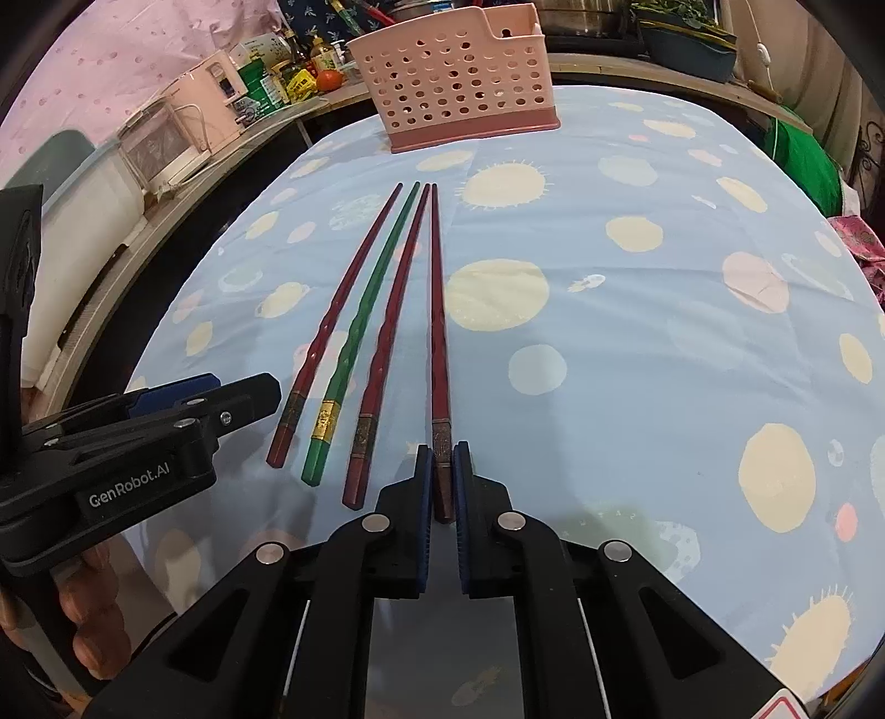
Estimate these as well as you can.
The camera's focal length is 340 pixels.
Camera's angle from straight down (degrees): 37
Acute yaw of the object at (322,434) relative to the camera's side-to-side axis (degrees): 71
